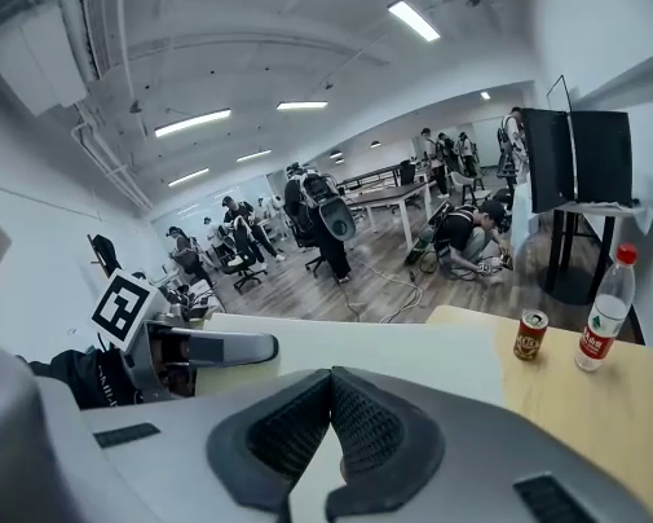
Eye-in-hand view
* **estimated 3D distance, the spot at <198, 347> to the cover at <375, 346>:** 162 mm.
* **sensor-to-cover at <375, 346> distance:** 173 mm.
* **camera-nearest of the spot at <393, 245> and the spot at <358, 359>:** The spot at <358, 359>.
* **closest to lens, the spot at <459, 316> or the spot at <198, 347>:** The spot at <198, 347>.
* **the spot at <163, 215> z distance from camera:** 4623 mm.
* **the spot at <256, 117> depth:** 4442 mm.
* **dist the spot at <358, 359> to the spot at <393, 245>:** 2814 mm.
